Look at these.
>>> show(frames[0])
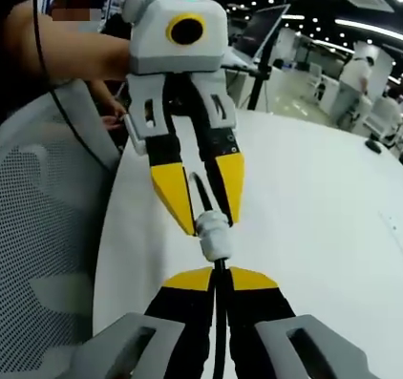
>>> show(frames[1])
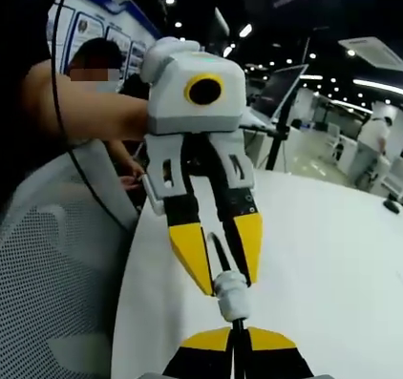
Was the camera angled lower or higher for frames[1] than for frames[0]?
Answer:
higher
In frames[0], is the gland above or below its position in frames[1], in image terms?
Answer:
above
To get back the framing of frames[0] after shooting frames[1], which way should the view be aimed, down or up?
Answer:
down
